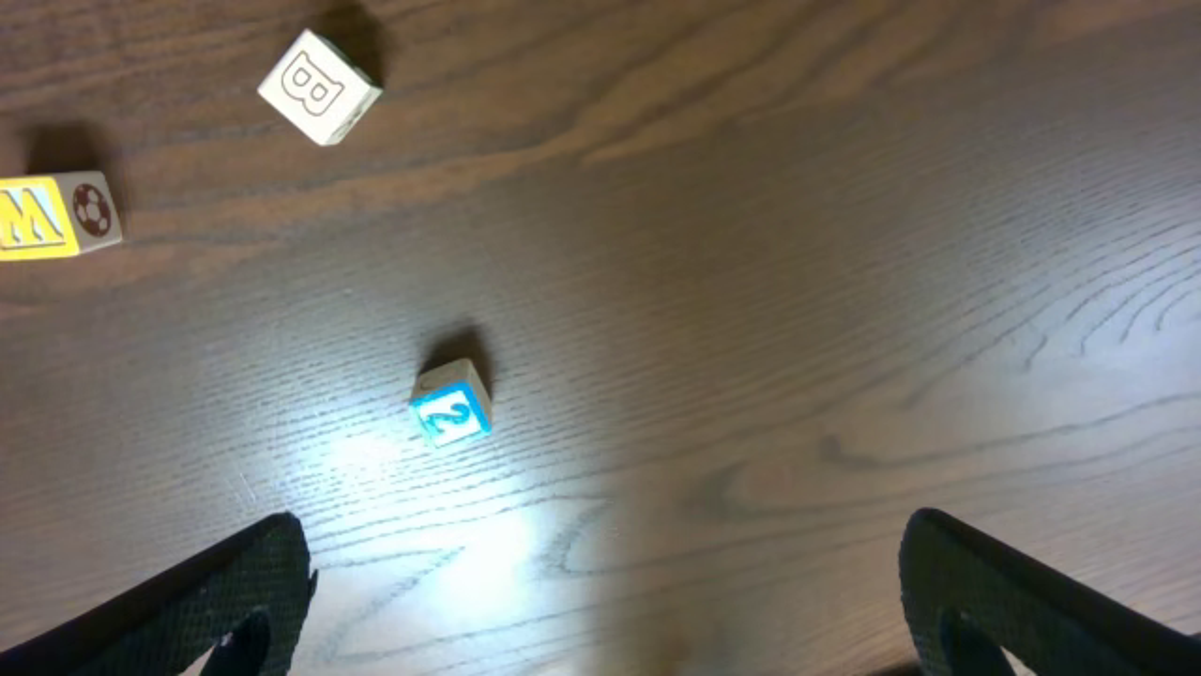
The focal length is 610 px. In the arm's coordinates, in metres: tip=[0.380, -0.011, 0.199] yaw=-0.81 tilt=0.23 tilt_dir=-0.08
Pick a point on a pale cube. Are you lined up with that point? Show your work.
Pale cube: pixel (453, 402)
Going straight down, the gripper lands at: (522, 289)
Gap right in the picture ~ -0.034 m
Gap up in the picture ~ -0.045 m
Picture right, in the arm's axes = (cos(yaw), sin(yaw)) = (cos(-0.81), sin(-0.81)) = (0.689, -0.724)
Picture up, in the arm's axes = (-sin(yaw), cos(yaw)) = (0.724, 0.689)
Move = gap right * picture right + gap up * picture up = -0.034 * (0.689, -0.724) + (-0.045) * (0.724, 0.689) = (-0.056, -0.006) m
New position = tip + move = (0.380, -0.011) + (-0.056, -0.006) = (0.324, -0.017) m
Distance to move = sqrt((-0.056)**2 + (-0.006)**2) = 0.056 m
Lined up (within 0.02 m)? 0.056 >= 0.02, so no
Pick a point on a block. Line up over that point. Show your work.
Block: pixel (319, 91)
Going straight down, the gripper lands at: (522, 289)
Gap right in the picture ~ -0.076 m
Gap up in the picture ~ 0.085 m
Picture right, in the arm's axes = (cos(yaw), sin(yaw)) = (cos(-0.81), sin(-0.81)) = (0.689, -0.724)
Picture up, in the arm's axes = (-sin(yaw), cos(yaw)) = (0.724, 0.689)
Move = gap right * picture right + gap up * picture up = -0.076 * (0.689, -0.724) + 0.085 * (0.724, 0.689) = (0.009, 0.114) m
New position = tip + move = (0.380, -0.011) + (0.009, 0.114) = (0.389, 0.103) m
Distance to move = sqrt(0.009**2 + 0.114**2) = 0.114 m
Lined up to begin with (within 0.02 m)? 0.114 >= 0.02, so no
